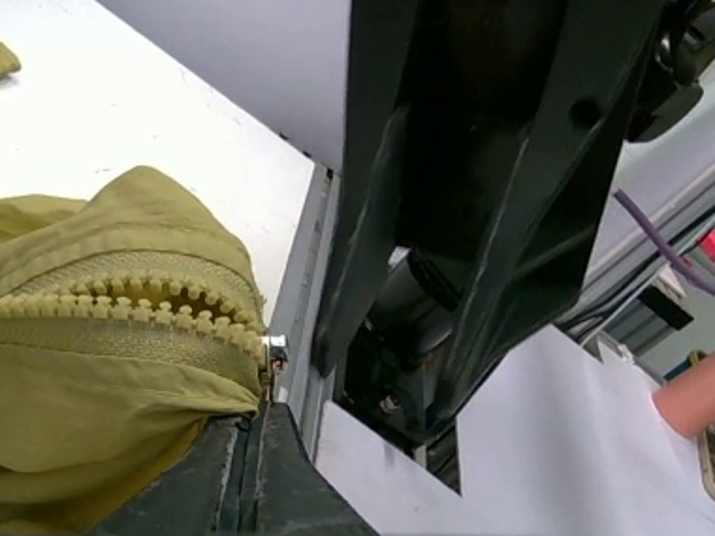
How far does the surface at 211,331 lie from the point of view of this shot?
The depth is 13.2 cm.
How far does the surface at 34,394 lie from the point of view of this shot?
The depth is 13.0 cm.
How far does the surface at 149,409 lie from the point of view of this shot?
The depth is 12.4 cm.
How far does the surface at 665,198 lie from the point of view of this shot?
The depth is 80.5 cm.
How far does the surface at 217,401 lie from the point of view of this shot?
The depth is 12.6 cm.
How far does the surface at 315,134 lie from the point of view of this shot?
The depth is 77.5 cm.
